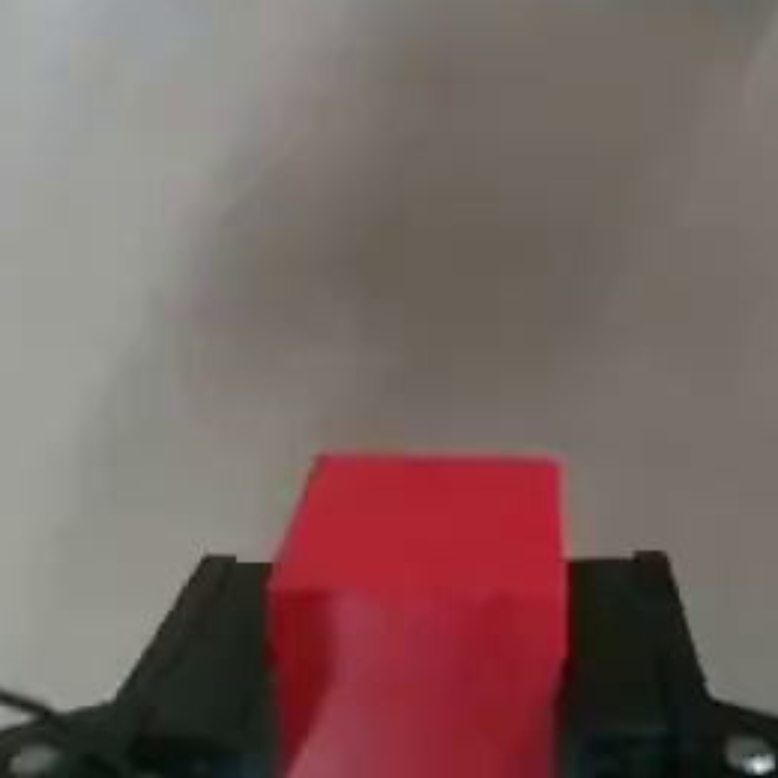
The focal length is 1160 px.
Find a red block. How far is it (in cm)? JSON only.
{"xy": [417, 593], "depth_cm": 12.1}
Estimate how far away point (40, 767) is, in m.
0.100
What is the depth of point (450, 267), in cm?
25.9
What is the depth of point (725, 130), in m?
0.261
